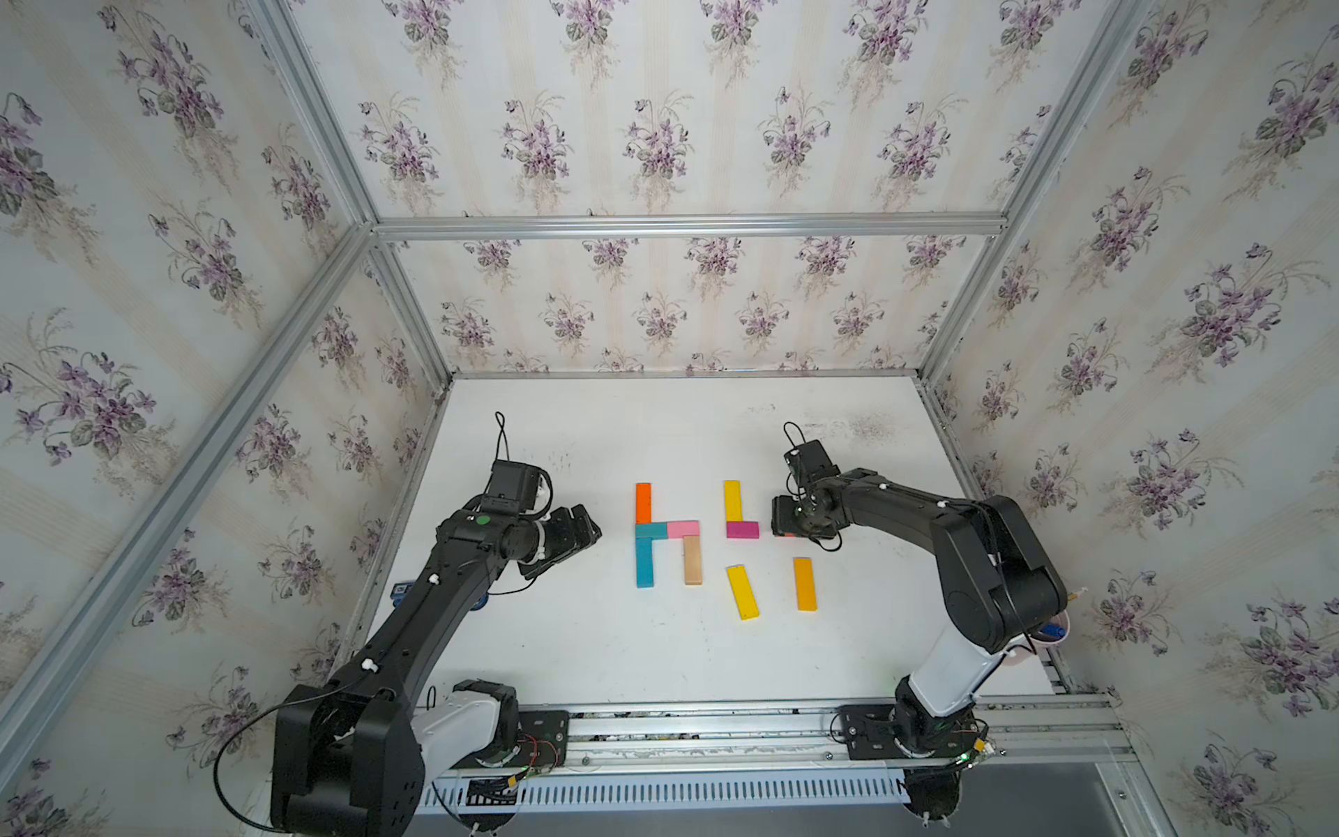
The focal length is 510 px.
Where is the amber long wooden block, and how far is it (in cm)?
(807, 591), 89.1 cm
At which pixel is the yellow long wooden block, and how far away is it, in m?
(747, 608), 0.875 m
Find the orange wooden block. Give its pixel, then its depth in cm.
(644, 490), 101.3 cm
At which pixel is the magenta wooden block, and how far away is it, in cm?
(734, 529), 96.6 cm
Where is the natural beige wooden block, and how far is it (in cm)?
(692, 546), 93.9 cm
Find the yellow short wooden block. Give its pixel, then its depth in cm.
(734, 493), 101.1 cm
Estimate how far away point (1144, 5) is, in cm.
71.0
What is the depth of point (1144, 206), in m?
0.729
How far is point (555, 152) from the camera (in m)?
0.889
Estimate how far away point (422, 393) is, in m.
1.196
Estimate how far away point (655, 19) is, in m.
0.754
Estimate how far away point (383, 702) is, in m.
0.405
